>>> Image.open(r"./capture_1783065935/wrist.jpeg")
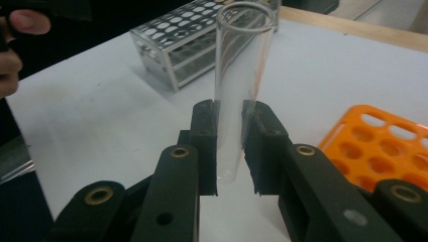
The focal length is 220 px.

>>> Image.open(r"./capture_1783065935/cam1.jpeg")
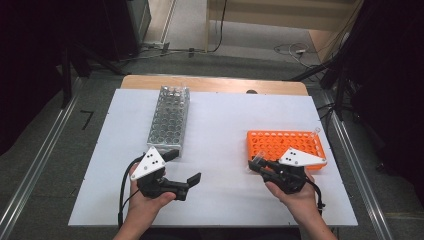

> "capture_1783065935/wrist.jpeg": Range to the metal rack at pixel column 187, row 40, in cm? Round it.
Around 30 centimeters
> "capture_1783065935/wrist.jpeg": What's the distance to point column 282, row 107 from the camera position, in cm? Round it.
Around 29 centimeters
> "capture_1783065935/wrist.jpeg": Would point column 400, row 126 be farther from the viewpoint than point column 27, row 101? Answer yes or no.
No
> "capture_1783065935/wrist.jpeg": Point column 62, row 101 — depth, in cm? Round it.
Around 36 centimeters
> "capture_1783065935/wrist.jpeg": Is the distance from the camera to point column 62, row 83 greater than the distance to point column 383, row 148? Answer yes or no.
Yes
